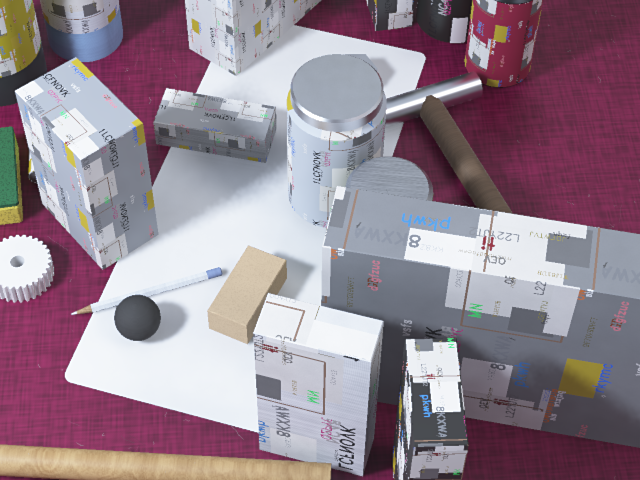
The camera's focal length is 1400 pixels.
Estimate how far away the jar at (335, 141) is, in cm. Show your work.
True size ~ 8.3 cm
Edge pixels: (287, 141), (383, 141)
Size in the image = 383 - 287 = 96 px
Distance = focal length * true size / size in the image = 1400 * 8.3 / 96 = 121.0 cm
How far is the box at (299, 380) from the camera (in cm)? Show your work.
True size ~ 9.5 cm
Edge pixels: (255, 370), (376, 399)
Size in the image = sqrt((376 - 255)**2 + (399 - 370)**2) = 124 px
Distance = focal length * true size / size in the image = 1400 * 9.5 / 124 = 107.3 cm
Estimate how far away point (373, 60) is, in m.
1.409
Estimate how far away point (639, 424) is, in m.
1.123
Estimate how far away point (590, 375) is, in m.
1.080
